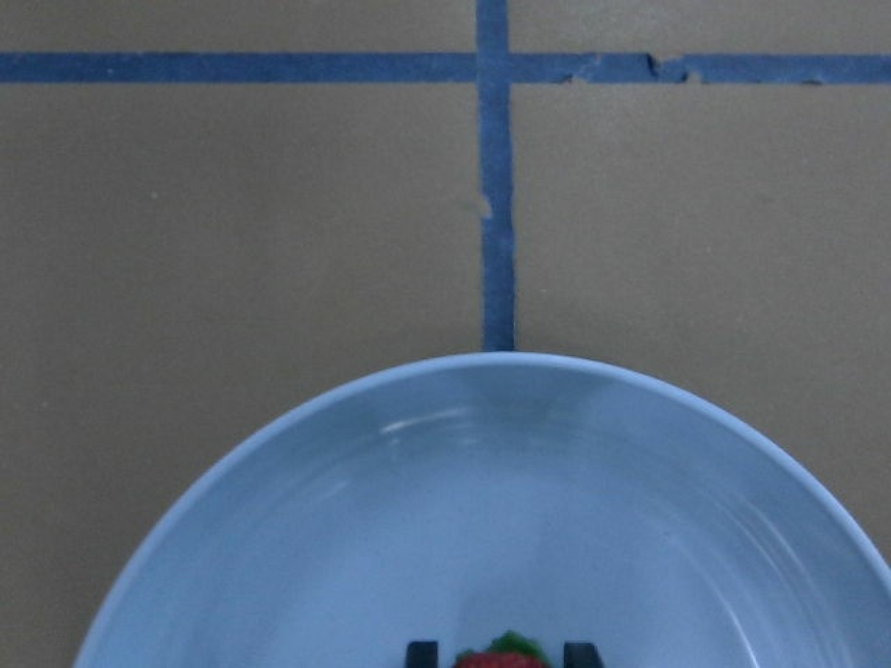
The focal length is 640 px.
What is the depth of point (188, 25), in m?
0.193
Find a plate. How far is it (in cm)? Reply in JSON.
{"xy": [460, 500], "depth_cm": 16.9}
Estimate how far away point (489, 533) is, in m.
0.168
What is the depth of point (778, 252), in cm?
18.5
